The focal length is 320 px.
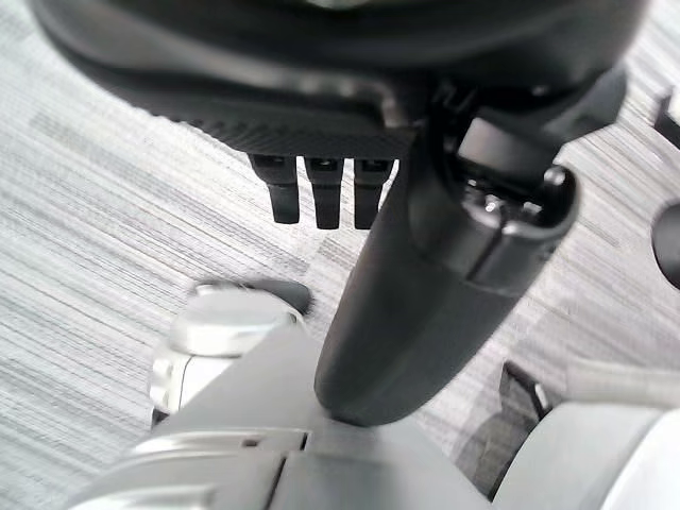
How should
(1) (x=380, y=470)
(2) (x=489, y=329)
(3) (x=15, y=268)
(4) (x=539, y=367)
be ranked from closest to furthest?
(2) (x=489, y=329)
(1) (x=380, y=470)
(3) (x=15, y=268)
(4) (x=539, y=367)

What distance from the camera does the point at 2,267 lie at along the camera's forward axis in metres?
0.452

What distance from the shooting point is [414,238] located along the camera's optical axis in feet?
0.198

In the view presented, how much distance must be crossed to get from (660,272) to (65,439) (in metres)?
1.122

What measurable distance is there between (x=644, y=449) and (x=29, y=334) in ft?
2.554

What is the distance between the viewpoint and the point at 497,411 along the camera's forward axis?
586 mm

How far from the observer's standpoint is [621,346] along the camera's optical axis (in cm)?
65.0

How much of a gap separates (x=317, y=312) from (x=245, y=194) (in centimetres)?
22.7

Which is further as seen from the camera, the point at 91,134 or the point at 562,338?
the point at 562,338

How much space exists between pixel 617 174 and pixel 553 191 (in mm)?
833

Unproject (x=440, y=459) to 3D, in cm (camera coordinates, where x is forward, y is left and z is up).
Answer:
(10.5, -2.8, -6.3)

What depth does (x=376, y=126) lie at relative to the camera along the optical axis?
0.057m

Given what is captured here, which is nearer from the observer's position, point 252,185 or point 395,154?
point 395,154

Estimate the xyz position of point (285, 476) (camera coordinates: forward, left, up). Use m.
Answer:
(0.088, 0.019, -0.057)

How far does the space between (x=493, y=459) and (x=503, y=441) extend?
0.117 feet

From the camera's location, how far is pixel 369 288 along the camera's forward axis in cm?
7.4

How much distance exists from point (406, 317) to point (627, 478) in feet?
1.350

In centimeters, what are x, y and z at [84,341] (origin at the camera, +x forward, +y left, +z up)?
(46.9, 39.4, -10.8)

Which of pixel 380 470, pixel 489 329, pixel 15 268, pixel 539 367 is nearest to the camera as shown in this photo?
pixel 489 329

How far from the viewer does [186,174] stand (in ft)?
1.680

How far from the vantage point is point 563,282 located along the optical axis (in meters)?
0.634

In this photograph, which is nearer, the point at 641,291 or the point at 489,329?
the point at 489,329

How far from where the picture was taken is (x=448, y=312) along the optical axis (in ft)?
0.213
